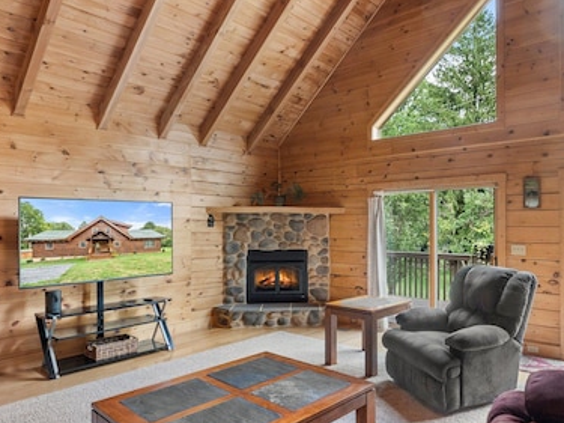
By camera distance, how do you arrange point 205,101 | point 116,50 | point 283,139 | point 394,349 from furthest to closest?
1. point 283,139
2. point 205,101
3. point 116,50
4. point 394,349

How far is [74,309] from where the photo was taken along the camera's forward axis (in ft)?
16.0

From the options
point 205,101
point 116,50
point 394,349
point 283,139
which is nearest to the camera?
point 394,349

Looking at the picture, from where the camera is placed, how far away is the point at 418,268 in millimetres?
5446

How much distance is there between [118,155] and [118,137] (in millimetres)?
204

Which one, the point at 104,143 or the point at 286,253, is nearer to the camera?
the point at 104,143

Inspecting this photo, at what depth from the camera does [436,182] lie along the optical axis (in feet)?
16.3

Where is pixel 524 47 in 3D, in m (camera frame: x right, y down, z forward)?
(2.52, -1.70, 4.22)

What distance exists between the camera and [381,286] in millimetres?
5481

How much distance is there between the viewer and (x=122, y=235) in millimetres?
4949

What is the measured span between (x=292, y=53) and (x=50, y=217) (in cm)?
325

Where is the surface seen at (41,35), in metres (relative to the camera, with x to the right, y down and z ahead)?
(-1.93, -1.43, 4.01)

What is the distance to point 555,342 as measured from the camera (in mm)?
3913

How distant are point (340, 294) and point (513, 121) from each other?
317 centimetres

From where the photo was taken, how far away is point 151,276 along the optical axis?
526 centimetres

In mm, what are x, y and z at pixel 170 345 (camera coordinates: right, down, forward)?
(-1203, 1508, 4958)

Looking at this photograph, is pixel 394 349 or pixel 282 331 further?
pixel 282 331

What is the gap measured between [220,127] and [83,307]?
2.80 metres

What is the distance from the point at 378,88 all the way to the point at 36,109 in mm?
3777

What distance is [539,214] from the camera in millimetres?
4084

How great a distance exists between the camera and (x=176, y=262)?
572cm

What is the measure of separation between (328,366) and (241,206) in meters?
2.74
